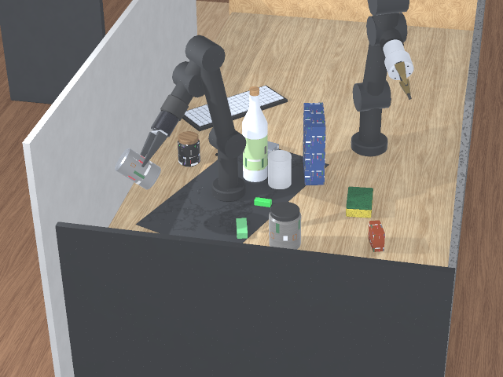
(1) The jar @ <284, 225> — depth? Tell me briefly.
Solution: Looking through the camera, the jar @ <284, 225> is about 3.1 metres away.
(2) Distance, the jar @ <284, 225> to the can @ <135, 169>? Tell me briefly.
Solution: Measured in 3D, the distance from the jar @ <284, 225> to the can @ <135, 169> is 0.4 metres.
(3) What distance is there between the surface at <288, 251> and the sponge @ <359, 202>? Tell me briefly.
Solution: Going straight from the surface at <288, 251> to the sponge @ <359, 202> covers 0.6 metres.
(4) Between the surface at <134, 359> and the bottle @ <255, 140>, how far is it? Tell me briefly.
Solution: The vector from the bottle @ <255, 140> to the surface at <134, 359> has a length of 0.8 metres.
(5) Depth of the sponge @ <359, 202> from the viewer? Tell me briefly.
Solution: The sponge @ <359, 202> sits 3.3 metres from the camera.
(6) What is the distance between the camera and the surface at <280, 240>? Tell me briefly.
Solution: The distance between the lens and the surface at <280, 240> is 3.1 metres.
